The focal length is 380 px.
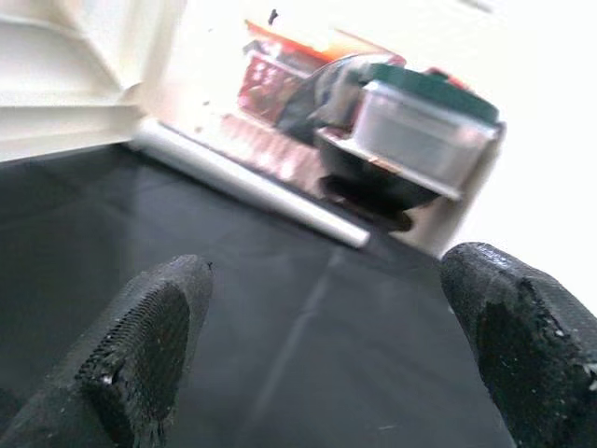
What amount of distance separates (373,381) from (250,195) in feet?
1.195

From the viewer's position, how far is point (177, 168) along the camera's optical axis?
2.014 feet

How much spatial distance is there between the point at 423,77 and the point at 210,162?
20.82 inches

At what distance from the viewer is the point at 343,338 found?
378mm

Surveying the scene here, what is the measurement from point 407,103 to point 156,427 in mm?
891

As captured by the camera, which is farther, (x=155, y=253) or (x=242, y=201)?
(x=242, y=201)

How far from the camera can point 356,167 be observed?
0.933 meters

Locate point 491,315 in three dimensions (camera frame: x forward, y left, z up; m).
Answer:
(0.079, -0.040, -0.020)

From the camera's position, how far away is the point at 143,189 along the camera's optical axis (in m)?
0.510

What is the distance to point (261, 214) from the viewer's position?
59.4 centimetres

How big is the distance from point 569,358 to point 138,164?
600mm

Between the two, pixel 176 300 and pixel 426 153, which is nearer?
pixel 176 300

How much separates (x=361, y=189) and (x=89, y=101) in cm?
67.4

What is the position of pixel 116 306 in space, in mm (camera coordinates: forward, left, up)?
(69, 34, -16)

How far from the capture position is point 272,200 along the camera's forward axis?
24.29 inches

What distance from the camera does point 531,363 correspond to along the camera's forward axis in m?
0.067

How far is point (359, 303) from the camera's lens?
45.7 cm

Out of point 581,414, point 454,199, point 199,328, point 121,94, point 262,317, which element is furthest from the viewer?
point 454,199

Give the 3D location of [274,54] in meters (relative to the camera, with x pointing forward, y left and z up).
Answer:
(1.283, 0.085, 0.569)

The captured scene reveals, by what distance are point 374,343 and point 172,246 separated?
238mm

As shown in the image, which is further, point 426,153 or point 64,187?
point 426,153

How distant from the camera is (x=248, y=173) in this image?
0.618 m

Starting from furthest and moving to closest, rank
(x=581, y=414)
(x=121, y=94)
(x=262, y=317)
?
1. (x=121, y=94)
2. (x=262, y=317)
3. (x=581, y=414)
